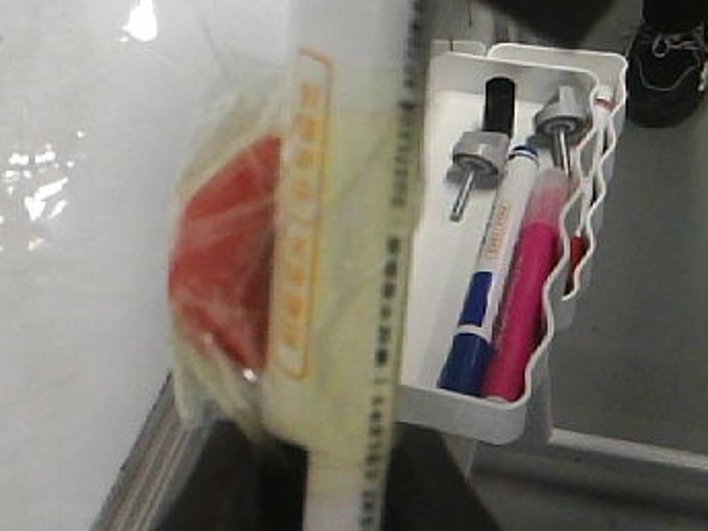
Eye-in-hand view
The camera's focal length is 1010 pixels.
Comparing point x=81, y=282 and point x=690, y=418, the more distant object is point x=690, y=418.
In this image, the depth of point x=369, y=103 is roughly 96 mm.
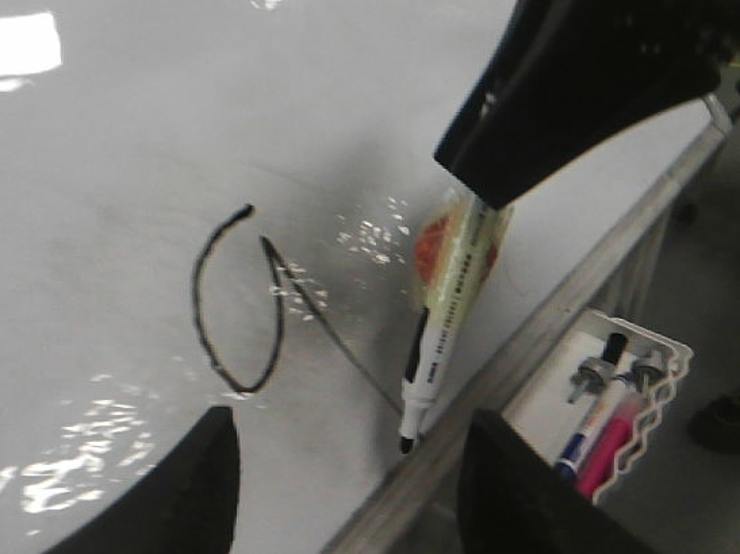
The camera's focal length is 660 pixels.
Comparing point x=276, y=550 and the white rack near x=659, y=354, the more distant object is the white rack near x=659, y=354.
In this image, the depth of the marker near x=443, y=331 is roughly 227 mm.
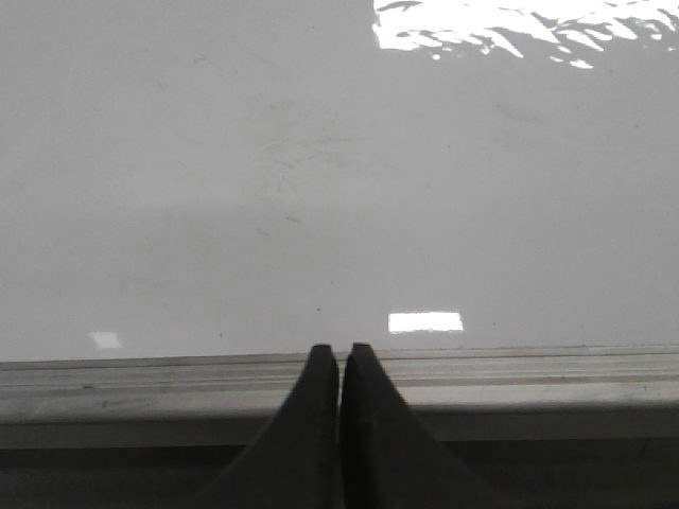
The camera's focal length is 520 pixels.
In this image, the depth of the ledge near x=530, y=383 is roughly 174 mm.
